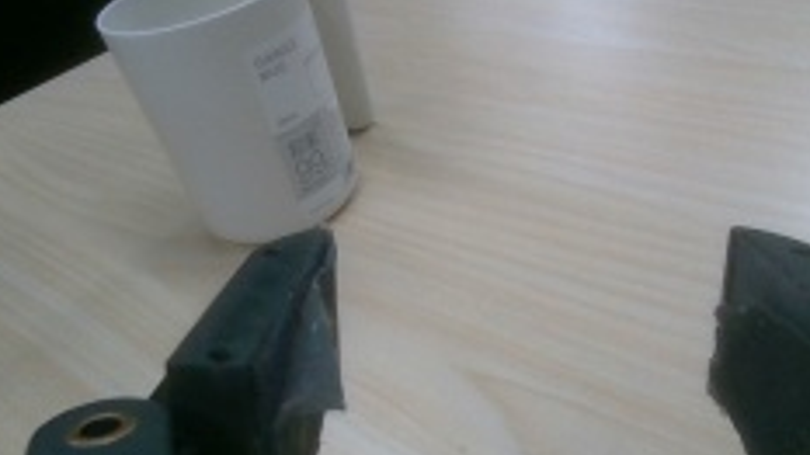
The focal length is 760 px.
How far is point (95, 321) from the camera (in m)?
0.293
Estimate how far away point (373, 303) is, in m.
0.268
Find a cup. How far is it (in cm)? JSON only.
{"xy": [210, 32], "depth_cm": 25.2}
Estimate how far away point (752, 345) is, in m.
0.092
